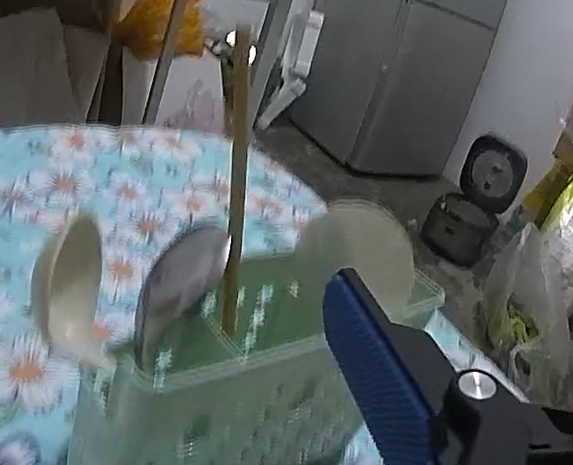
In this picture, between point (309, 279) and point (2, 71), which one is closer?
point (309, 279)

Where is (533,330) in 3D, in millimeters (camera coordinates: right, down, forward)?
(681, 284, 1347)

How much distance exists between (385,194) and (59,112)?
4.379 feet

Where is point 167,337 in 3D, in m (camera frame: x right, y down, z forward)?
(-0.052, 0.049, 0.238)

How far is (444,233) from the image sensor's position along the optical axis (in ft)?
6.053

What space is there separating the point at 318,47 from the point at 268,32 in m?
1.495

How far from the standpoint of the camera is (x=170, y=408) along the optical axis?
18.7 cm

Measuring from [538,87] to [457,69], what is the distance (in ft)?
1.272

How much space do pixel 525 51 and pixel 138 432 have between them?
2444mm

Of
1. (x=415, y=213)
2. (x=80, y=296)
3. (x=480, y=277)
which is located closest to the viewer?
(x=80, y=296)

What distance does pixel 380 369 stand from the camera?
0.100m

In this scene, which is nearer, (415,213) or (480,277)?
(480,277)

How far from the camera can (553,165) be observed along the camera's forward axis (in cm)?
205.5

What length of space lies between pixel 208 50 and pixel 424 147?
1.053 meters

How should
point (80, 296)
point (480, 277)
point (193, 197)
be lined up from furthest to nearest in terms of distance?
point (480, 277), point (193, 197), point (80, 296)

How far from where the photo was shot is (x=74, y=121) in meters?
1.358

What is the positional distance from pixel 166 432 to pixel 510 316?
1.389 meters

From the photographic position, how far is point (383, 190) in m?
2.211

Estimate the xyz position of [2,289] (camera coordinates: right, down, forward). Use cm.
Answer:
(-20.2, 4.8, 35.3)

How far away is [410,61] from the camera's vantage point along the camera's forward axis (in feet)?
6.685

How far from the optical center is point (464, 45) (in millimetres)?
2147

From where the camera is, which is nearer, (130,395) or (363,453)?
(130,395)

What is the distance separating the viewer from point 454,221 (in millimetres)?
1822
